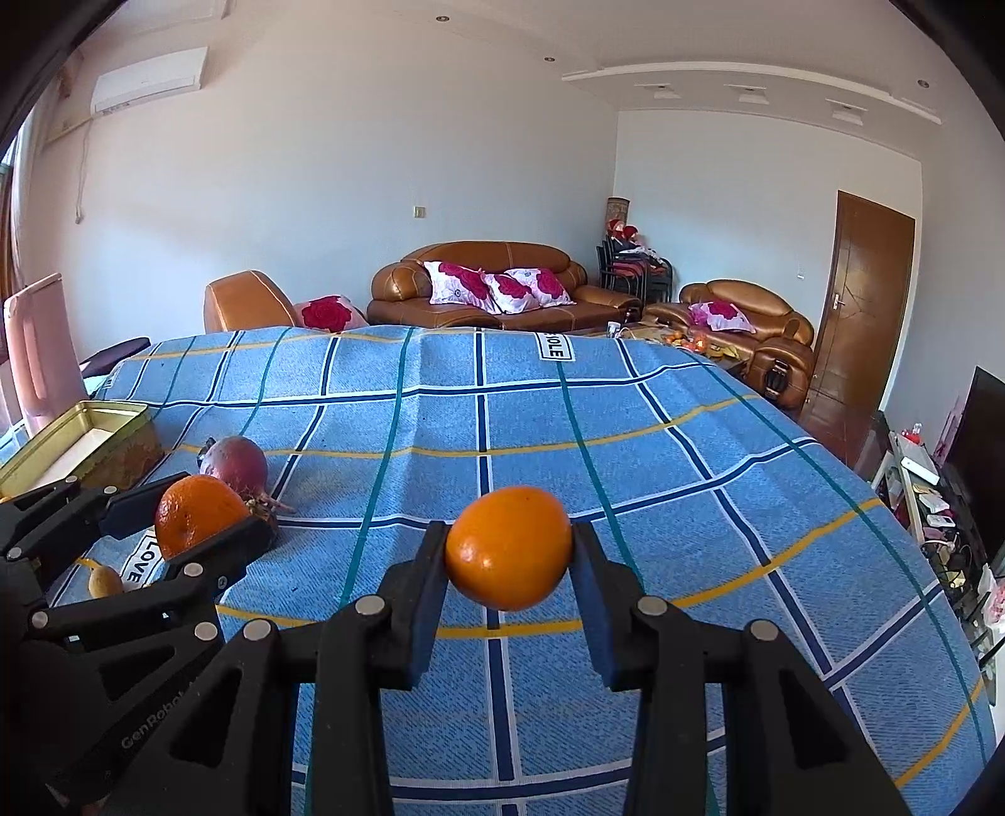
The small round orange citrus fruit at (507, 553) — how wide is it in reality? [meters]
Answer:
0.033 m
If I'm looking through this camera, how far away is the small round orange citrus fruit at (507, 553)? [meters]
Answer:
0.096 m
